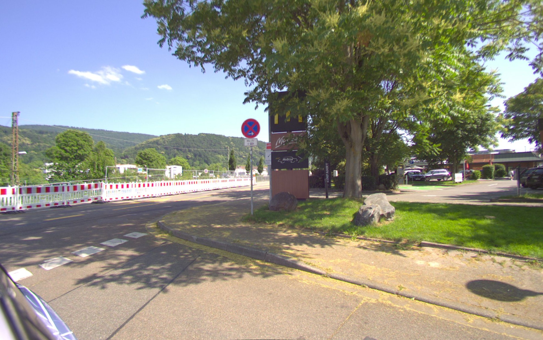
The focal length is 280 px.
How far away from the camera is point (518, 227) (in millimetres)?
5485

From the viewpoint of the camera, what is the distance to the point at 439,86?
5.65 meters

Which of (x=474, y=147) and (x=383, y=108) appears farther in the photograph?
(x=474, y=147)

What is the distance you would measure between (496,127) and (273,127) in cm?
3293

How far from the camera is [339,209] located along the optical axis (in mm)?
8081

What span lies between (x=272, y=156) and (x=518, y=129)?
173ft

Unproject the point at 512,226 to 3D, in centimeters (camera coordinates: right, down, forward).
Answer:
(486, 110, 558)

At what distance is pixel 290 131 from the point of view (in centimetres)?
1103

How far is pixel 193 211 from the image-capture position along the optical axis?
10.4 meters

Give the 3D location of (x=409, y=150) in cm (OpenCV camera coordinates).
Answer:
(1091, -139, 2171)

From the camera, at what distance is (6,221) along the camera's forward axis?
29.7ft

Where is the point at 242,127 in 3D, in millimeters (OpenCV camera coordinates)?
(-755, -1227, 8496)

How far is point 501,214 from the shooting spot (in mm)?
6647

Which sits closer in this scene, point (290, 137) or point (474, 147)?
point (290, 137)

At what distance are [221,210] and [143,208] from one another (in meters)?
4.64

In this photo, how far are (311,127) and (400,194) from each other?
32.4 ft

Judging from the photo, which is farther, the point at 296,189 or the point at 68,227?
the point at 296,189

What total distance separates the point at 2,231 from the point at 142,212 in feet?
14.8

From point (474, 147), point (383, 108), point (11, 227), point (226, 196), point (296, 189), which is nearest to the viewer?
point (383, 108)

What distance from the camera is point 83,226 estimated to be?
26.5 feet

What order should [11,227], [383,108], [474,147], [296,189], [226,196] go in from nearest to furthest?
[383,108], [11,227], [296,189], [226,196], [474,147]

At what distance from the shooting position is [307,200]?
10.4m

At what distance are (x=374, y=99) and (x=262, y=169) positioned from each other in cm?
5740
